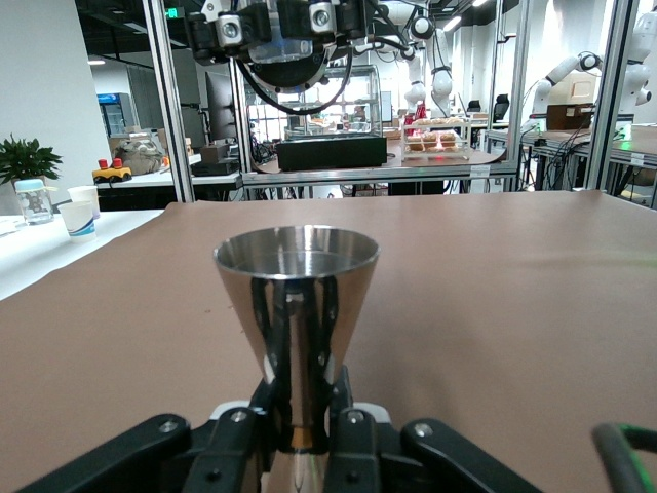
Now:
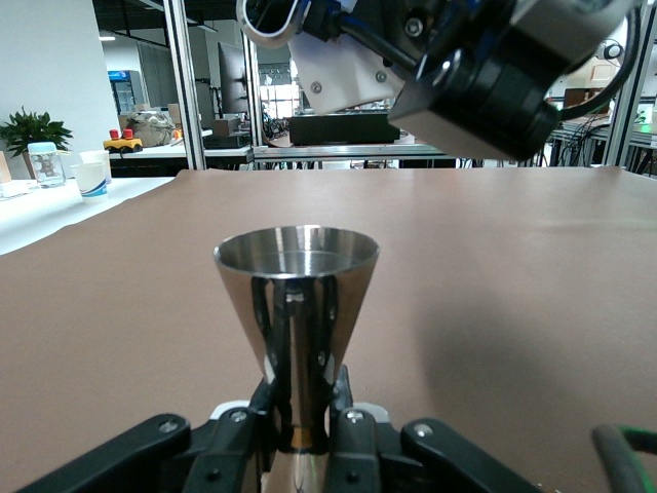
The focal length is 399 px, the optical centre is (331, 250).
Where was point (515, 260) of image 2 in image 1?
[500, 299]
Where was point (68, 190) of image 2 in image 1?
[56, 228]
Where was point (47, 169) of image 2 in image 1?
[35, 206]
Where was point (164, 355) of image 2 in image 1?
hidden
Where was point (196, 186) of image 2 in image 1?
[185, 220]
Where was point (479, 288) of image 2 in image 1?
[464, 332]
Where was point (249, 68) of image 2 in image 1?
[236, 92]
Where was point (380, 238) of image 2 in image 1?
hidden
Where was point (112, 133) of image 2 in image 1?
[101, 162]
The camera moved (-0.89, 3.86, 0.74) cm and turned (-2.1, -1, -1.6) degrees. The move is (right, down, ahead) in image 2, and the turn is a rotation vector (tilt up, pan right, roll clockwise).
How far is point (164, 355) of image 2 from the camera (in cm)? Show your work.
Same point in image 1: hidden, so can't triangulate
Depth by eye: about 33.5 cm
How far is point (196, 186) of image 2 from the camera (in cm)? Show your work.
Same point in image 1: (185, 220)
Lens distortion: small
With the camera's turn undone = (185, 220) rotated by (2.1, 1, 1.6) degrees = (193, 202)
Disparity in y = 202 - 186 = 16 px
Pixels from centre = 202 - 250 = -48 px
Depth = (focal length * move down - pixels from centre * move ahead) / disparity = (399 * 3.86 - (-48) * 0.74) / 16 = (1540.14 - (-35.52)) / 16 = 1575.66 / 16 = 98.5 cm
